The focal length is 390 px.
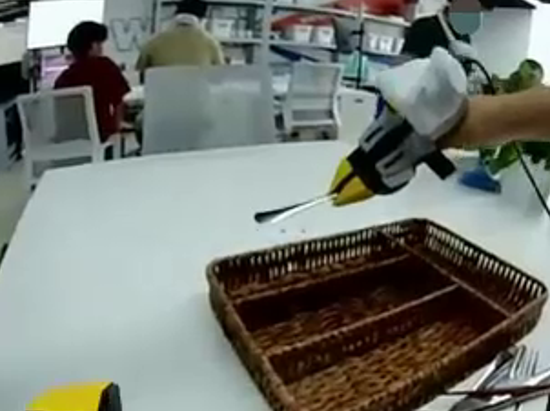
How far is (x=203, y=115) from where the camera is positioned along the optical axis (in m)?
1.276

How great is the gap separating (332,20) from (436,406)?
4.757 m

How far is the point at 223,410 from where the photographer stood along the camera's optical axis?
308 mm

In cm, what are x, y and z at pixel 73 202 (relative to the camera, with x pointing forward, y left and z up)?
(73.7, 42.9, 0.5)

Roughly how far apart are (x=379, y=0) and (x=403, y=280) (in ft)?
17.158

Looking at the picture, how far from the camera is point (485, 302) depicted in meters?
0.372

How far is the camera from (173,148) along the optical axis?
1.248 meters

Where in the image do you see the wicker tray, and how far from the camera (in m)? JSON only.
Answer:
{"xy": [372, 320], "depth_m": 0.358}

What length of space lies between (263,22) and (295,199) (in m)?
3.969

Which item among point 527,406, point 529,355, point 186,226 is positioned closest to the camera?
point 527,406

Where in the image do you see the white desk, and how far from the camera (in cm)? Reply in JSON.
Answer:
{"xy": [135, 280], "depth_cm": 49.3}

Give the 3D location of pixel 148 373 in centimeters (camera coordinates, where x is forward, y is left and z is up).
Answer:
(33.8, 12.9, -16.2)

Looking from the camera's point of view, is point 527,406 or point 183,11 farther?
point 183,11

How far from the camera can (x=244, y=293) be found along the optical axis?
0.461m

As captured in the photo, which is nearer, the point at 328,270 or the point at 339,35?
the point at 328,270

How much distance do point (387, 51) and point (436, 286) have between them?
16.366 feet

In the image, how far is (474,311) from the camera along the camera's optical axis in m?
0.384

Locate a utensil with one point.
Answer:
[299,208]

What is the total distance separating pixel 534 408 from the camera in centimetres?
27.8

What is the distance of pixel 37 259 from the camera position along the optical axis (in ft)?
1.704
